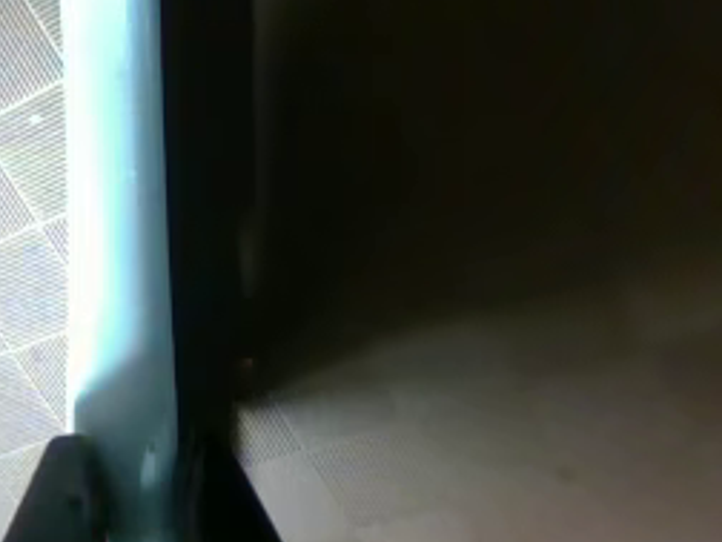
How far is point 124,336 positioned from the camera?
0.311 ft

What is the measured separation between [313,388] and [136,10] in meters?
0.045

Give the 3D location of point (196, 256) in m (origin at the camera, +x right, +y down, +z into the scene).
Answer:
(-0.017, -0.001, 0.096)

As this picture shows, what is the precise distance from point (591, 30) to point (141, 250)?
46 mm

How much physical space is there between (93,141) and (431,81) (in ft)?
0.108

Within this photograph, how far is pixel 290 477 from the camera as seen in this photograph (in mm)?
111

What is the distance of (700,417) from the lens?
0.104 m

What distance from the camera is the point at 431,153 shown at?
0.090 metres

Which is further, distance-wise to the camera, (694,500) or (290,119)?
(694,500)

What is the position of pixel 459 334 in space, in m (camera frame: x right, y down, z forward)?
(0.009, 0.006, 0.100)

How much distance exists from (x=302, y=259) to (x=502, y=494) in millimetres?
36

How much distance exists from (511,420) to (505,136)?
3.2cm

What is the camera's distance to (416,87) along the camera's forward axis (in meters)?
0.087

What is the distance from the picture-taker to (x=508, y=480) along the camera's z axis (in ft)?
0.359

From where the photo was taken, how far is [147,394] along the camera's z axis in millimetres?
96

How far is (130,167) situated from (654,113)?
48 mm

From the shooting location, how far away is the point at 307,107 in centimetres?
8.8

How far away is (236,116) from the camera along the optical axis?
0.289 ft

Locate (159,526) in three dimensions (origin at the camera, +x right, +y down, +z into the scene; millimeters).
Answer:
(-17, 21, 78)

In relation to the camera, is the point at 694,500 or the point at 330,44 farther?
the point at 694,500
